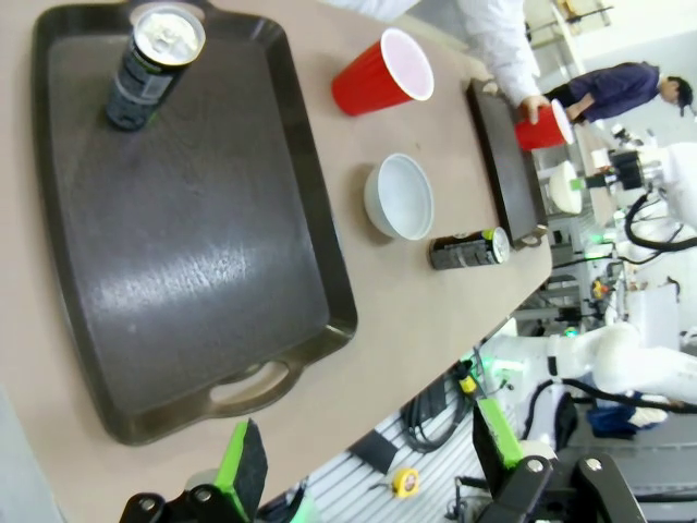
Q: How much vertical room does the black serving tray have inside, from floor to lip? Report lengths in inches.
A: 0.8
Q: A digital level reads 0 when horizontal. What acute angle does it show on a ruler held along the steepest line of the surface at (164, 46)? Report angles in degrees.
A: 3
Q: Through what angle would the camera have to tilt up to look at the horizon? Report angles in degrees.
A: 45
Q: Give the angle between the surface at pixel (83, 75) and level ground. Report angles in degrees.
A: 1
